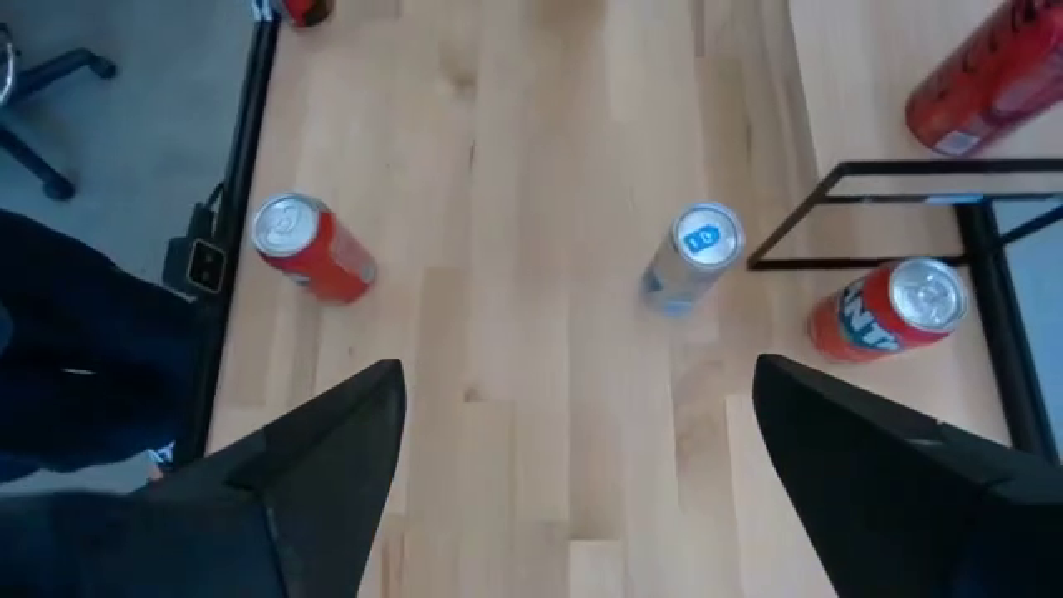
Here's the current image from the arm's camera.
<question>I'd like the real length of the can located at (x=899, y=309), please. Answer in inches. Tell me briefly.</question>
<answer>About 4.8 in, I think.</answer>
<question>With the gripper opened to 1 in, will the canned beverage located at (x=304, y=243) fit between the fingers? Return a boolean.</question>
<answer>false</answer>
<question>How wide is the can located at (x=899, y=309) where the fingers would close on it (inches)? Tell me briefly.</question>
<answer>Roughly 2.5 in.</answer>
